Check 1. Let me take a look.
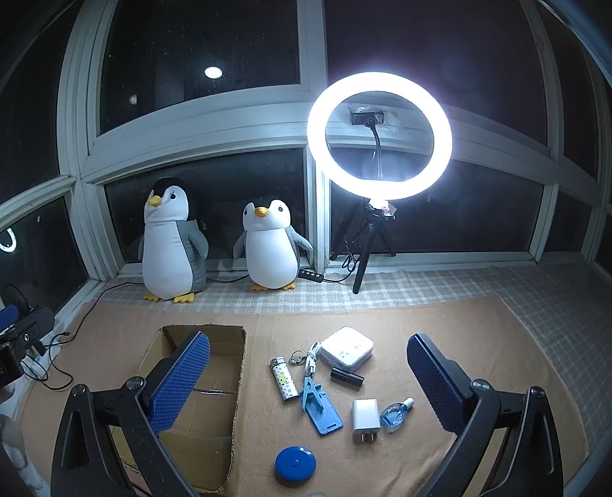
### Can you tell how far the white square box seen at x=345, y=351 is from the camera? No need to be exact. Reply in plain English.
About 0.36 m.

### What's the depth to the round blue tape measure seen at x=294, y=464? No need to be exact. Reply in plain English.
I'd estimate 0.21 m.

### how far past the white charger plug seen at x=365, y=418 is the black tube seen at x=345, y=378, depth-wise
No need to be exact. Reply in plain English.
Approximately 0.07 m.

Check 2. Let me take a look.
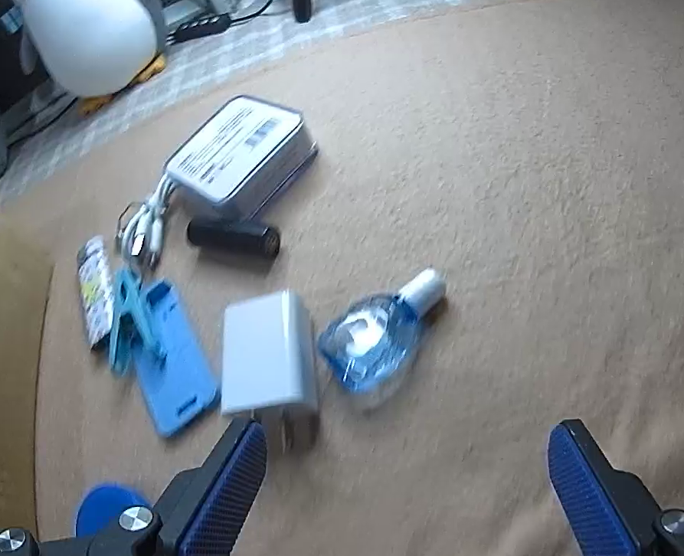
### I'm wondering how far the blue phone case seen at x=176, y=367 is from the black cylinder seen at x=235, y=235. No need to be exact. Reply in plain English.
It comes to 0.07 m.

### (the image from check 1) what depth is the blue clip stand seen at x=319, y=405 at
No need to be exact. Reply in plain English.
The depth is 0.29 m.

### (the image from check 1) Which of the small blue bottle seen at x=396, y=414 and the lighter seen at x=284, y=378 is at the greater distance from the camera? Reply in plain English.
The lighter is further.

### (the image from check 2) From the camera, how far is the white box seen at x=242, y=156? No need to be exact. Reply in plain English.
0.24 m from the camera.

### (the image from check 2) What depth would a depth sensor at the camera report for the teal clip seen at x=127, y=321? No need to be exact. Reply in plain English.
0.22 m, roughly.

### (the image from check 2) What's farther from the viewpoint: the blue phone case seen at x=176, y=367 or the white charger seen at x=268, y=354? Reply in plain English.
The blue phone case is further away.

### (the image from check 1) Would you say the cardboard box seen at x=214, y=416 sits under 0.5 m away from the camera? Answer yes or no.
yes

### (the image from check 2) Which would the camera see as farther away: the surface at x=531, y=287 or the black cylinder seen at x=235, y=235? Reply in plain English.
The black cylinder seen at x=235, y=235 is more distant.

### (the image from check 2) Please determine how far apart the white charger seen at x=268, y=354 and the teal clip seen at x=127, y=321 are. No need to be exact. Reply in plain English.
Around 0.09 m.

